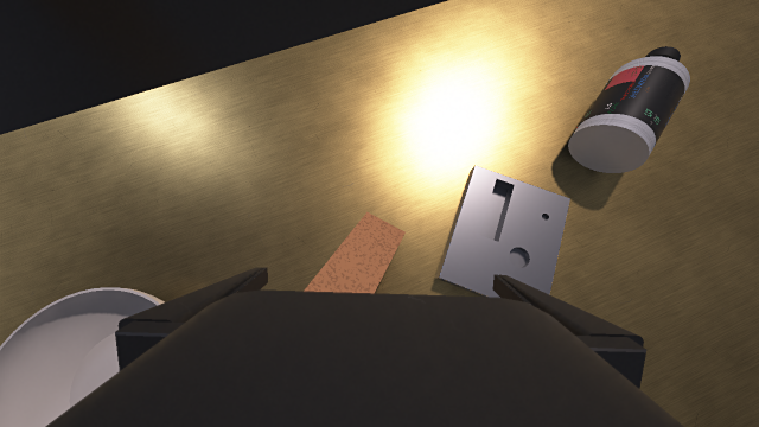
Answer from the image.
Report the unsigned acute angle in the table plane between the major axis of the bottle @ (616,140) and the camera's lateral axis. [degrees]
52
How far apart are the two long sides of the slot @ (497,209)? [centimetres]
2
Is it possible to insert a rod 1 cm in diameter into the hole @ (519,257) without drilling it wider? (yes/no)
Yes.
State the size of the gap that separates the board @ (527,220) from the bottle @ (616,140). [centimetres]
5
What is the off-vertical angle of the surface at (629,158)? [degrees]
0
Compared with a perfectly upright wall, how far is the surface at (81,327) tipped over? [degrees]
58
